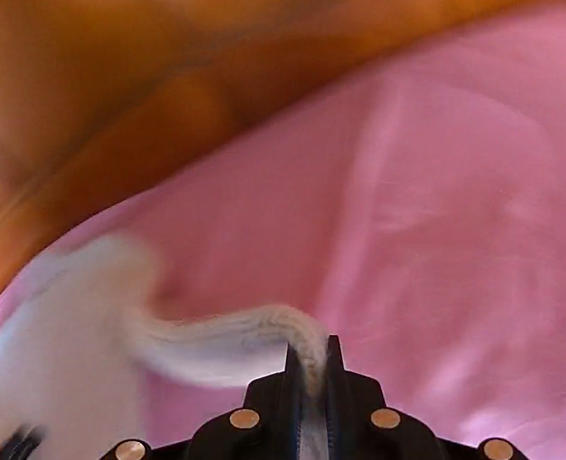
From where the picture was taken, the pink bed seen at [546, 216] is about 10.2in away.
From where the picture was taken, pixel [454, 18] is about 20.0in away.
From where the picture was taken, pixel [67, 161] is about 21.9in away.
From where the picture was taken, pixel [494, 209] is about 11.3in away.
